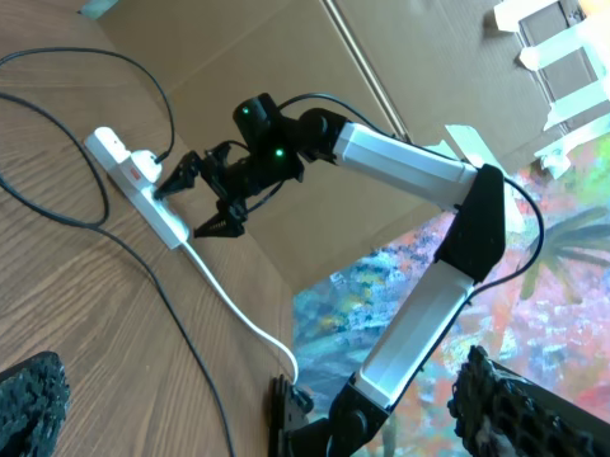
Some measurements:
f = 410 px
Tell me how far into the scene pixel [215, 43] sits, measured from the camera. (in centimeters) 89.7 cm
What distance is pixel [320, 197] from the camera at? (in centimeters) 101.5 cm
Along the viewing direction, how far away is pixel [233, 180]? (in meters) 0.602 m
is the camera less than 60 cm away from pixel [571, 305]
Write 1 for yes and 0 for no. 0
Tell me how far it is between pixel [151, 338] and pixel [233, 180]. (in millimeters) 251 mm
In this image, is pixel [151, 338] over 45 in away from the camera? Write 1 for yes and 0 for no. 0
